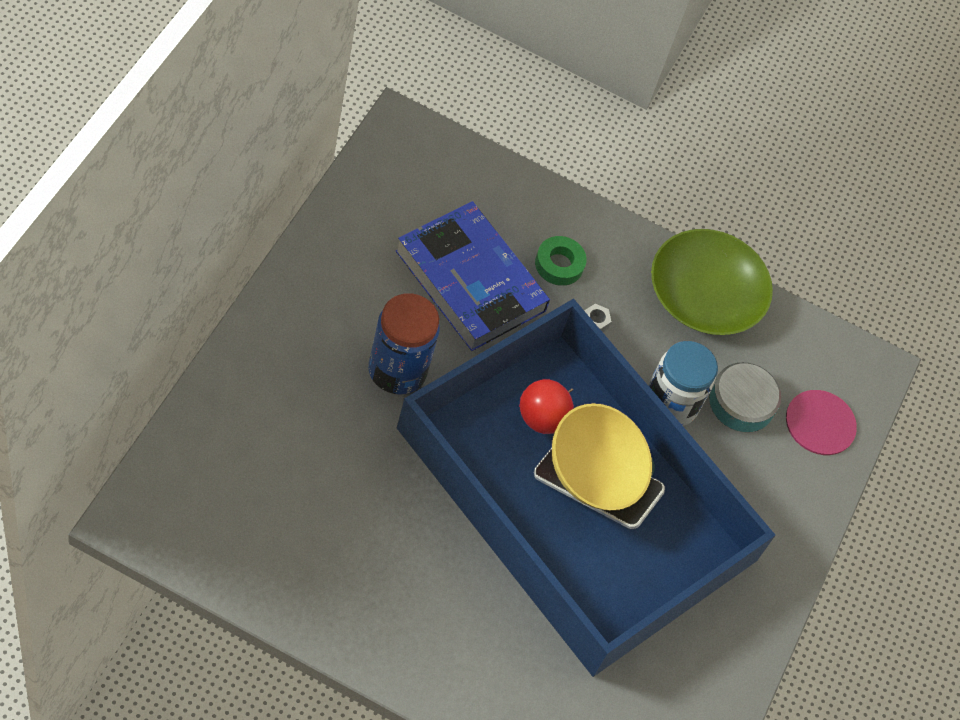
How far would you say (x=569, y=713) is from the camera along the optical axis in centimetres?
207.9

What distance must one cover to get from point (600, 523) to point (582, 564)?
0.195 feet

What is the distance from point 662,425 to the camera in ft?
7.30

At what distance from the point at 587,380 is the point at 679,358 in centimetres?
13.5

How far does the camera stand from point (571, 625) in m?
2.08

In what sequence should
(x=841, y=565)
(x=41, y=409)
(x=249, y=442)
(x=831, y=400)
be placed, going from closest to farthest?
(x=41, y=409) < (x=249, y=442) < (x=831, y=400) < (x=841, y=565)

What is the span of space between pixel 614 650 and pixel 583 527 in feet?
0.62

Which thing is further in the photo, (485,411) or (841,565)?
(841,565)

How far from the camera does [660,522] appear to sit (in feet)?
7.27

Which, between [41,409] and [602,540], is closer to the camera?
[41,409]

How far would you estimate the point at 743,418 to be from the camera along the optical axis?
2.27 m

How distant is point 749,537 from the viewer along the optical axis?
85.99 inches

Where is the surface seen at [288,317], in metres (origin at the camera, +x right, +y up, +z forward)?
(-0.236, 0.052, 2.276)

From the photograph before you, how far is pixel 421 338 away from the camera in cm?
214.3

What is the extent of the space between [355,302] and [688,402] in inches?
16.96

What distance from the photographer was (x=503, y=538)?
6.961 feet

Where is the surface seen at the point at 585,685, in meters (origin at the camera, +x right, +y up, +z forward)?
(0.120, -0.369, 2.099)
